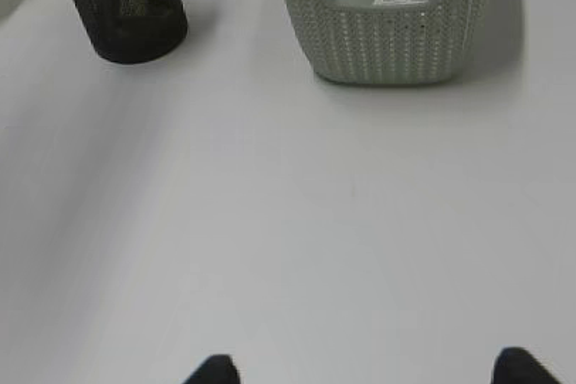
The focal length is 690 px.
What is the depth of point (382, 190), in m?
0.460
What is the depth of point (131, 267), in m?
0.431
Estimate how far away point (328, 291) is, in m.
0.413
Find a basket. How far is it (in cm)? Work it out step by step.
Position in the image: (386, 26)
Edges: (290, 17), (481, 17)
Span in pixels = 481 − 290 = 191 px
Physical span ≈ 13.2 cm
Distance from the camera = focal length × physical span ÷ span in pixels = 690 × 13.2 ÷ 191 = 47.7 cm
